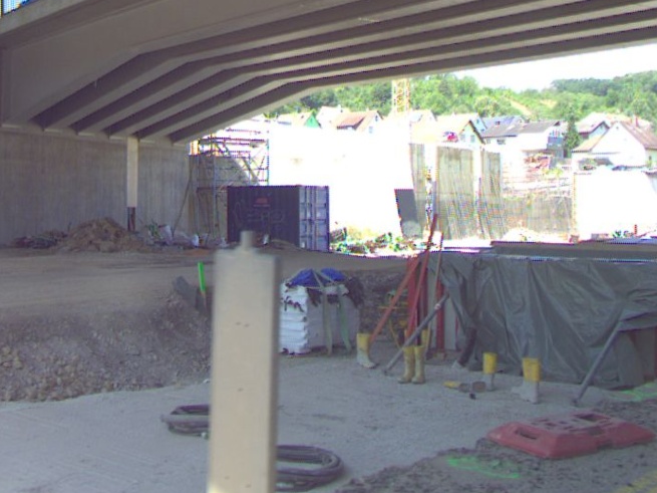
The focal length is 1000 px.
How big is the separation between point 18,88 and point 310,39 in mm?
12525

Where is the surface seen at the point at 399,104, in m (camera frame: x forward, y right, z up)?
(81.12, 5.41, 10.76)

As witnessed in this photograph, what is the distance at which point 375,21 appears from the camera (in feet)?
83.4

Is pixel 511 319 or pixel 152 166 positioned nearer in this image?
pixel 511 319

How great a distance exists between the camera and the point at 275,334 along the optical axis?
1399 centimetres

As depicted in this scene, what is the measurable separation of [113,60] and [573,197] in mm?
50833

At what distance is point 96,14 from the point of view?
28801 millimetres

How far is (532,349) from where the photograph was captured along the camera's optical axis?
1289 cm

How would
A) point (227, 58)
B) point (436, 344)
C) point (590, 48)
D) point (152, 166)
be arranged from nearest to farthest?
1. point (436, 344)
2. point (590, 48)
3. point (227, 58)
4. point (152, 166)

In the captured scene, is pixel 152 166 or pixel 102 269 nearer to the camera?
pixel 102 269

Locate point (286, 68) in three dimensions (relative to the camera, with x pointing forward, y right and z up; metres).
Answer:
(33.37, -1.40, 5.67)

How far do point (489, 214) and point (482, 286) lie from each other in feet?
158

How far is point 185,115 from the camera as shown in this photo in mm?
38042

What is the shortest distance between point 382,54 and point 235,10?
23.4 ft

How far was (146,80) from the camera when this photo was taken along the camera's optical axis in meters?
31.4

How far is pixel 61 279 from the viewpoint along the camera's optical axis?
17.4 metres

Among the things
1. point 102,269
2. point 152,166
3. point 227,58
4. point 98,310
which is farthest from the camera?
point 152,166

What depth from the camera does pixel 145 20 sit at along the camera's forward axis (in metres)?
27.1

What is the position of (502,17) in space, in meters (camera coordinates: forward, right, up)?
(24.64, 3.97, 5.20)

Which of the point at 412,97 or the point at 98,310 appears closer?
the point at 98,310

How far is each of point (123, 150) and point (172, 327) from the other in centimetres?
2721

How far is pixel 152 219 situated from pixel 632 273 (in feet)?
89.5

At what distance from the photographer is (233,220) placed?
1454 inches
